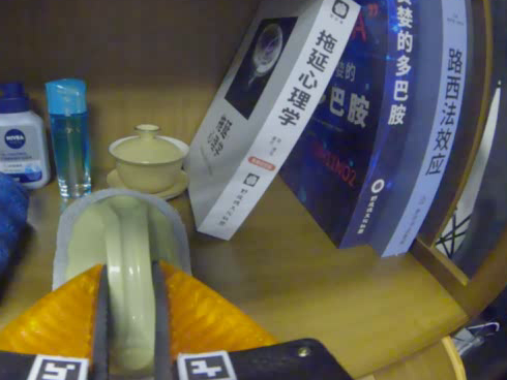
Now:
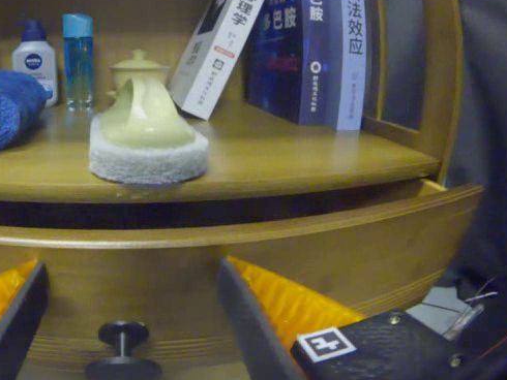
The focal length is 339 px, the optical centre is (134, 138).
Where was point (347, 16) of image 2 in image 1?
[438, 123]
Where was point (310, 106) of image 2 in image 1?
[359, 228]
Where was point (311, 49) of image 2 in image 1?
[380, 163]
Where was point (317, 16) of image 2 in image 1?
[397, 117]
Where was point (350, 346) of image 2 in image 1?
on the gripper
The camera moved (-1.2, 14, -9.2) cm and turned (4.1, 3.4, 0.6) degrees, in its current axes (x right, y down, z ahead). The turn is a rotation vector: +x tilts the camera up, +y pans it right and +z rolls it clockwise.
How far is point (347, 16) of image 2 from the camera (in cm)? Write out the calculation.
Same point in image 1: (438, 123)
Lens distortion: too large to triangulate
Estimated depth ≈ 27.0 cm
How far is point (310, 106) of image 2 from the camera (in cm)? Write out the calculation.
Same point in image 1: (359, 228)
Lens distortion: too large to triangulate
Estimated depth ≈ 32.2 cm
